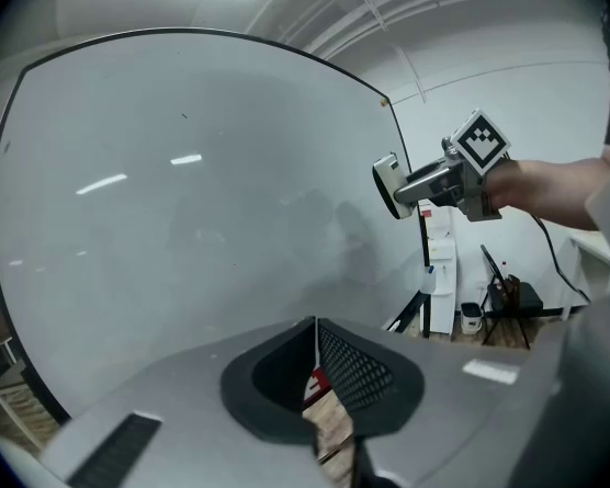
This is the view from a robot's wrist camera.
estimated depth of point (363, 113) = 0.439m.
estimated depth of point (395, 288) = 0.511m.
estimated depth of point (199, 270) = 0.215m.
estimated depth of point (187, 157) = 0.199m.
